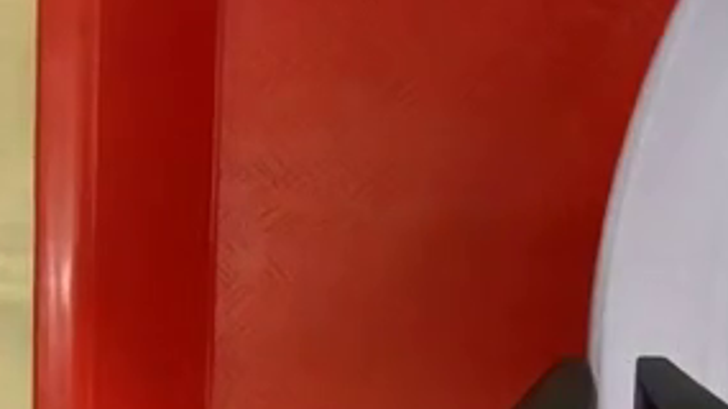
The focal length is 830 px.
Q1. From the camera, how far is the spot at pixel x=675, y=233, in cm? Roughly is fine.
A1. The range from the camera to the spot at pixel x=675, y=233 is 12 cm.

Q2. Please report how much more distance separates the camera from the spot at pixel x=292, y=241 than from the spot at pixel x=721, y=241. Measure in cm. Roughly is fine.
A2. Along the optical axis, the spot at pixel x=292, y=241 is offset behind the spot at pixel x=721, y=241 by 3 cm.

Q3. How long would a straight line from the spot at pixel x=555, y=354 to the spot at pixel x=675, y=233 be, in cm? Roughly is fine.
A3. The distance from the spot at pixel x=555, y=354 to the spot at pixel x=675, y=233 is 4 cm.

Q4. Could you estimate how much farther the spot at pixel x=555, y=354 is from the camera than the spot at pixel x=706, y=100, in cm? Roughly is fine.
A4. Measured from the camera, the spot at pixel x=555, y=354 sits behind the spot at pixel x=706, y=100 by 3 cm.

